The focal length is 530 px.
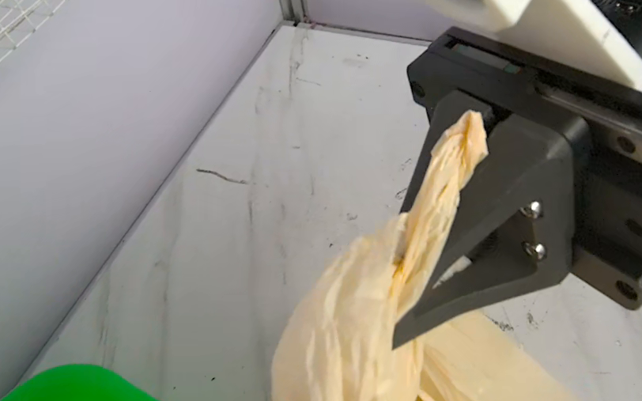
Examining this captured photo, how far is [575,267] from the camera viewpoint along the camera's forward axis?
194 millimetres

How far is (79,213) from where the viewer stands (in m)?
0.546

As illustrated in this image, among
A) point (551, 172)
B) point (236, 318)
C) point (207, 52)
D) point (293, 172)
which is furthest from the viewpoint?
point (207, 52)

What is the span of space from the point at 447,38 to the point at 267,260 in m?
0.374

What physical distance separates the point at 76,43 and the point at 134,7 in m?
0.081

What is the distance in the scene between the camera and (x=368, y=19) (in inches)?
31.00

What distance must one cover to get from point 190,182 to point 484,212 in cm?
50.5

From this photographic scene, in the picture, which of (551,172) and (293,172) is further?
(293,172)

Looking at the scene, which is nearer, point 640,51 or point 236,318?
point 640,51

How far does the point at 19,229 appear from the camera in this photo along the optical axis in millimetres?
487

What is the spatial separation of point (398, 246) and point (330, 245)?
40.5cm

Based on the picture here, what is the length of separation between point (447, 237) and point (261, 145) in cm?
49.7

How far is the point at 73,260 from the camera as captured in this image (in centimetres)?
55.1

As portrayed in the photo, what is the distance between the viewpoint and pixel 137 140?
1.950 feet

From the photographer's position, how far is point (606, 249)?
18.0 cm

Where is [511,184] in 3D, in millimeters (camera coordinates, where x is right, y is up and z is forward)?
(57, 5, 157)

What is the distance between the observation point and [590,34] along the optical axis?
139 mm

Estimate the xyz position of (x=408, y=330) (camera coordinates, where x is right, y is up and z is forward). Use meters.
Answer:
(0.028, -0.038, 0.175)

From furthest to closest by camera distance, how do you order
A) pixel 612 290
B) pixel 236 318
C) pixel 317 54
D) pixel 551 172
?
pixel 317 54
pixel 236 318
pixel 612 290
pixel 551 172

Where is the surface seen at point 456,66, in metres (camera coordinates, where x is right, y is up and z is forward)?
(0.049, 0.045, 0.188)

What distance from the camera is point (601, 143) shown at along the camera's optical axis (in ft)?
0.539

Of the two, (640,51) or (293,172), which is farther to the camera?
(293,172)

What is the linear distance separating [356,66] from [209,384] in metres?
0.415
